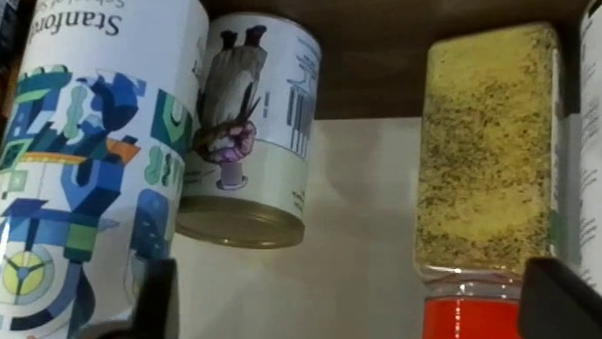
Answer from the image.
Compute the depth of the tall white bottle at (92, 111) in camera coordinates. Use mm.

The tall white bottle at (92, 111) sits about 235 millimetres away.

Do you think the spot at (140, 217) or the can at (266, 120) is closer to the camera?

The spot at (140, 217) is closer.

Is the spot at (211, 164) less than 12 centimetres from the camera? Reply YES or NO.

NO

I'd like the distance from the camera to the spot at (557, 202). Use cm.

26.9 centimetres.

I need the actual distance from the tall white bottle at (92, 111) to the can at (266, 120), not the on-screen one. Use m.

~0.087 metres

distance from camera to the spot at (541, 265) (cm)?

About 15.7 centimetres.

